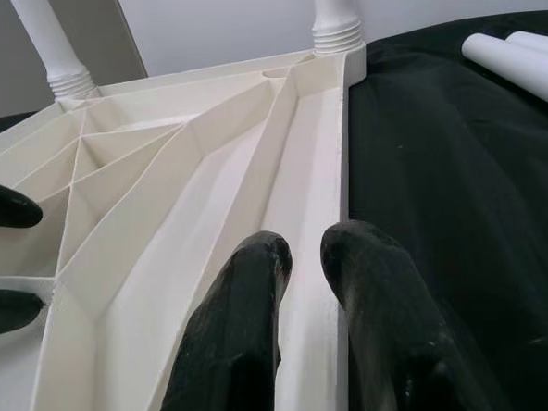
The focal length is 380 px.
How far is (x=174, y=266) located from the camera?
21.1 cm

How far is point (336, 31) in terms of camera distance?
1.281 feet

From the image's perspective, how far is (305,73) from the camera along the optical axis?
381 millimetres

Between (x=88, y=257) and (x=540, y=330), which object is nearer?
(x=540, y=330)

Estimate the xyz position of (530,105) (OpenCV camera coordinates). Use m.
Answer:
(0.190, -0.074, 0.274)

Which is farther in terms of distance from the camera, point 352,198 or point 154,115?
point 154,115

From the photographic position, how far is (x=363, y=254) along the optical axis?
0.252 feet

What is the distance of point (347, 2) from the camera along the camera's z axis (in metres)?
0.39

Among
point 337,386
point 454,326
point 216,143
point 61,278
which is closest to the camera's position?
point 454,326

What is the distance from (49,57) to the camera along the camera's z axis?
44.2 centimetres

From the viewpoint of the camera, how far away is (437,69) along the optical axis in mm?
371

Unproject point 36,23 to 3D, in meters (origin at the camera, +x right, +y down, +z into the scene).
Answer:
(-0.270, -0.207, 0.425)

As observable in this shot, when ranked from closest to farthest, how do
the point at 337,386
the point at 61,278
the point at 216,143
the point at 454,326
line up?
1. the point at 454,326
2. the point at 337,386
3. the point at 61,278
4. the point at 216,143

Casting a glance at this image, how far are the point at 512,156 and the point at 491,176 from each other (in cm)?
2.3

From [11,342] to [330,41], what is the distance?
0.37m

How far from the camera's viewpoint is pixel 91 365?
6.48 inches

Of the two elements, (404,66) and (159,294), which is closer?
(159,294)

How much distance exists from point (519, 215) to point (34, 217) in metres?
0.27

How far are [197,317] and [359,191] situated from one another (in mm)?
188

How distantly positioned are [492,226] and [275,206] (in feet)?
0.41

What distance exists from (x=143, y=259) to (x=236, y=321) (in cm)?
17.6

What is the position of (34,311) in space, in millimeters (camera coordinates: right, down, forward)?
(-119, 53, 187)

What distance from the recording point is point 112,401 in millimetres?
146
